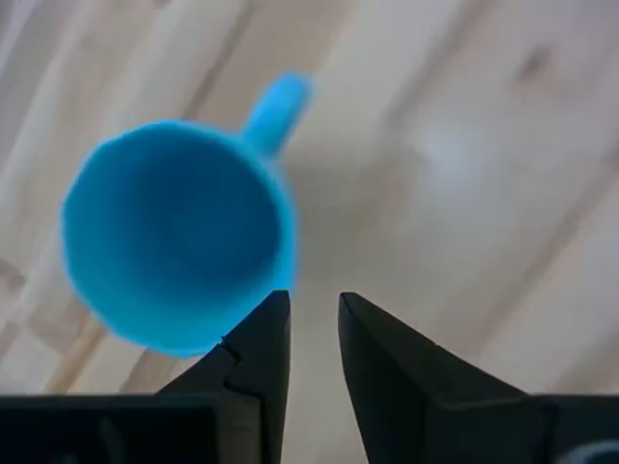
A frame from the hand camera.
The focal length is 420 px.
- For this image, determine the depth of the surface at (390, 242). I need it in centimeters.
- 25.3 centimeters
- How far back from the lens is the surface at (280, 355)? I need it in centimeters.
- 7.2 centimeters
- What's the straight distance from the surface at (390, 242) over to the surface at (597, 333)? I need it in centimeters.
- 13.5 centimeters
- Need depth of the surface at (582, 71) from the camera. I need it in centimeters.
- 23.2 centimeters
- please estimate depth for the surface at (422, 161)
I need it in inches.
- 9.6 inches
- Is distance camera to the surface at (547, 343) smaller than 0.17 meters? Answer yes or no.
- no
